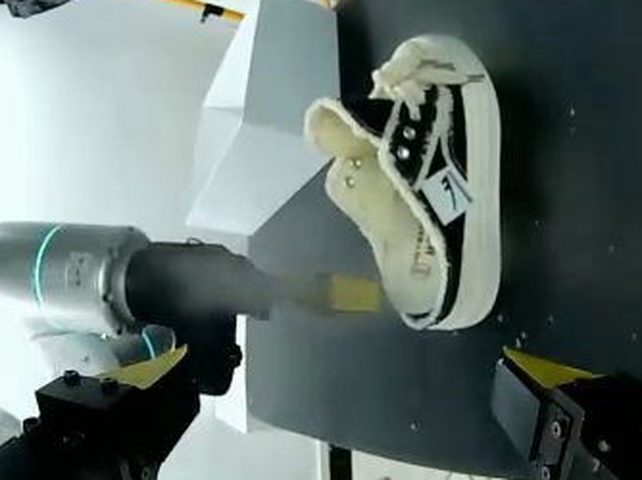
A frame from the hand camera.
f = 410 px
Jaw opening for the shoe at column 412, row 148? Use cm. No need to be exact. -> Approx. 12 cm.
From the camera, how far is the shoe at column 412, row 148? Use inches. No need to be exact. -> Approx. 11 in.
